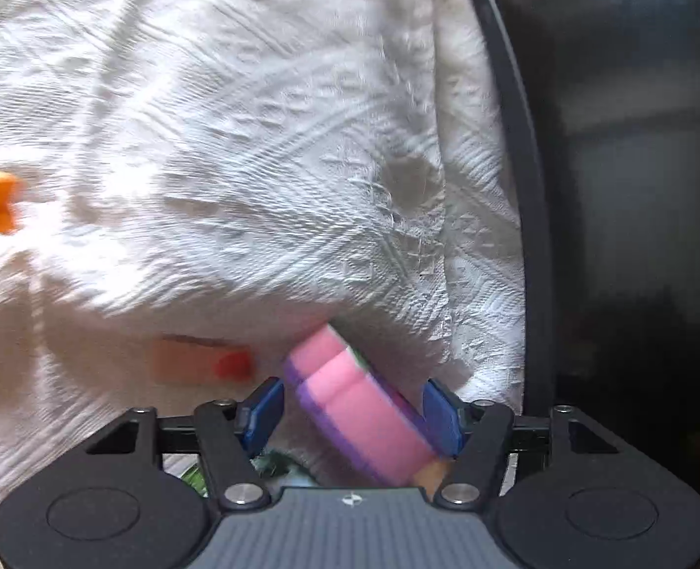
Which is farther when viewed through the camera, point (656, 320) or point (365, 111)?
point (365, 111)

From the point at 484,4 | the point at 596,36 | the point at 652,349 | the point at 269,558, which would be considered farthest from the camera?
the point at 484,4

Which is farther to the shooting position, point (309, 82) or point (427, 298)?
point (427, 298)

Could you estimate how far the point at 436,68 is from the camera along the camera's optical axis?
224 millimetres

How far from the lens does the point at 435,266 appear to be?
0.212 metres

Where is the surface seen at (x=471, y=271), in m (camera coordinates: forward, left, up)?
(0.242, -0.082, 0.010)

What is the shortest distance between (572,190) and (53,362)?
273 millimetres

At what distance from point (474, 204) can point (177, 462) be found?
0.763 feet

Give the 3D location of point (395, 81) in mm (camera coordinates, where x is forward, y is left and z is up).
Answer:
(196, -27, 121)

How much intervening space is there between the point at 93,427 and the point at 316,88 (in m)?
0.202

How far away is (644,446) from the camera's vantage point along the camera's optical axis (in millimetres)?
118

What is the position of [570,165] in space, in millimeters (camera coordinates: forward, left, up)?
(168, -120, 66)

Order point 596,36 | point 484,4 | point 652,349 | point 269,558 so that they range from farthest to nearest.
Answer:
point 484,4, point 596,36, point 652,349, point 269,558

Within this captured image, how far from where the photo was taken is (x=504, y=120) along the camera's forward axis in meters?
0.235

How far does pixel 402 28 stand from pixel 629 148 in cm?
16.3

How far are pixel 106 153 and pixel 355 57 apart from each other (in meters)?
0.143

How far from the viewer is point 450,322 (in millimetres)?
218

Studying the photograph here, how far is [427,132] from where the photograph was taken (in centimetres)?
21.2

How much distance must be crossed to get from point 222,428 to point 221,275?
0.080 metres

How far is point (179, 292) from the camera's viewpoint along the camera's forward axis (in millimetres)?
137

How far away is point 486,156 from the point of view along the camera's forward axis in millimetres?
235

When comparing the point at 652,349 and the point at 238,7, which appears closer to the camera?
the point at 652,349

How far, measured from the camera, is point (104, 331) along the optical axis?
0.441ft
